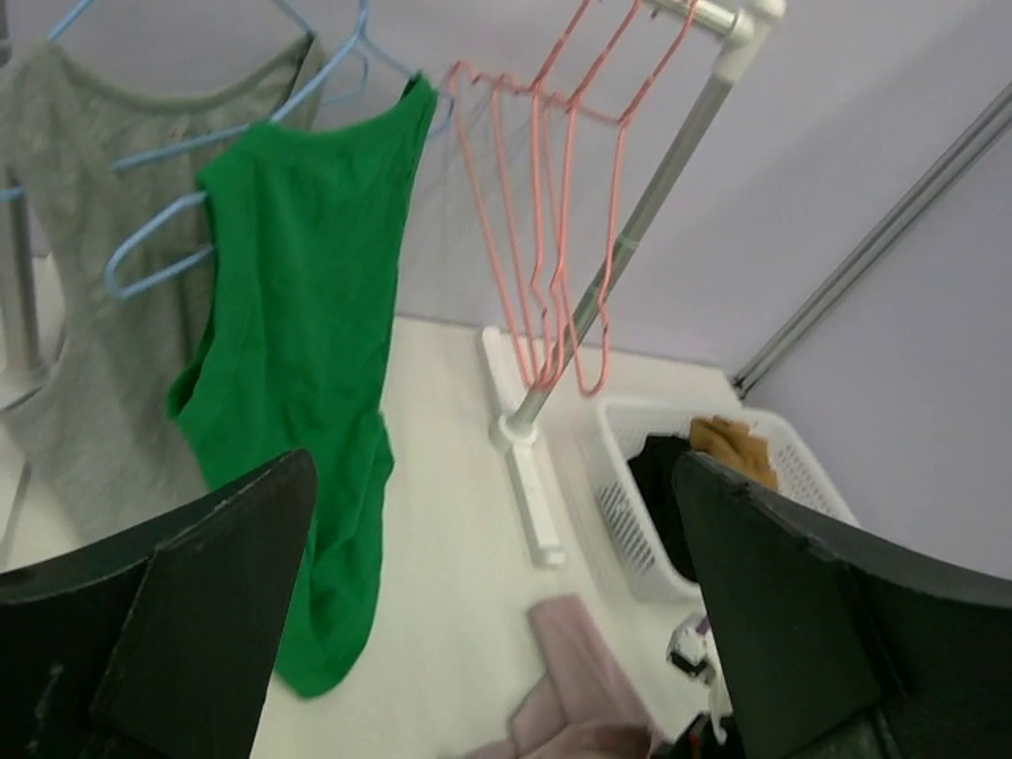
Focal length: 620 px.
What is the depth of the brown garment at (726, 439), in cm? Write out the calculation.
True size ≈ 10.8 cm
Edge pixels: (692, 422), (770, 462)
Apparent size = √((770 − 692)² + (462 − 422)²) = 88 px
Distance from the camera = focal length × true size / apparent size = 620 × 10.8 / 88 = 76.1 cm
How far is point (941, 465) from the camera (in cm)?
85.2
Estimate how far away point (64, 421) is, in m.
0.46
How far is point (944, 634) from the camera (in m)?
0.06
